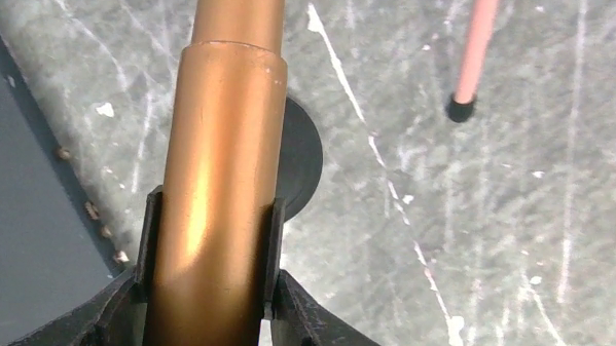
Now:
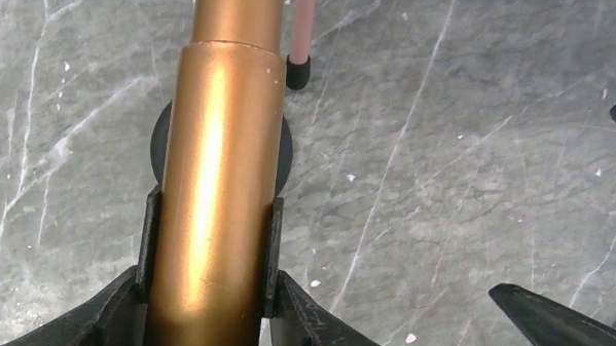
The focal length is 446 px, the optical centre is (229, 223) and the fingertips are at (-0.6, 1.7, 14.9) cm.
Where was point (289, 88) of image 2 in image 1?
[454, 122]
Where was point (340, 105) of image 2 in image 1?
[506, 115]
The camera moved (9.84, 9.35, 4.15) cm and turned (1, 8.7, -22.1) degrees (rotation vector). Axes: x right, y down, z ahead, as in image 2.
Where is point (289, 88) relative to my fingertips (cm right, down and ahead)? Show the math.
Same point in image 1: (454, 122)
Lens distortion: small
With the camera's turn undone = (454, 122) rotated by (-1, -8.7, 22.1) degrees = (394, 210)
Disparity in y = 210 - 88 = 122 px
Pixels from centre = 210 - 223 = -13 px
Depth = (focal length · move down - pixels from centre · move ahead) / disparity = (446 · 9.35 - (-13) · 4.15) / 122 = (4170.1 - (-53.95)) / 122 = 4224.05 / 122 = 34.6 cm
Right of the camera = (x - centre x) · depth / focal length = (289 - 229) · 34.6 / 446 = 4.7 cm
Down from the camera = (y - centre y) · depth / focal length = (88 - 223) · 34.6 / 446 = -10.5 cm
From the fingertips = (right, down, depth) - fingertips = (4.7, -10.5, 34.6) - (-0.6, 1.7, 14.9) = (5.3, -12.2, 19.7) cm
Between the fingers? no
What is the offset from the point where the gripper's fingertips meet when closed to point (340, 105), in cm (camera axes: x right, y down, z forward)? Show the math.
Same point in image 1: (506, 115)
Lens distortion: small
With the camera's turn undone = (506, 115) rotated by (-1, -8.7, 22.1) degrees = (437, 222)
Disparity in y = 222 - 105 = 117 px
Pixels from centre = 222 - 223 = -1 px
Depth = (focal length · move down - pixels from centre · move ahead) / disparity = (446 · 9.35 - (-1) · 4.15) / 117 = (4170.1 - (-4.15)) / 117 = 4174.25 / 117 = 35.7 cm
Right of the camera ≈ 9.0 cm
Down from the camera ≈ -9.5 cm
From the fingertips = (right, down, depth) - fingertips = (9.0, -9.5, 35.7) - (-0.6, 1.7, 14.9) = (9.6, -11.2, 20.8) cm
Between the fingers? no
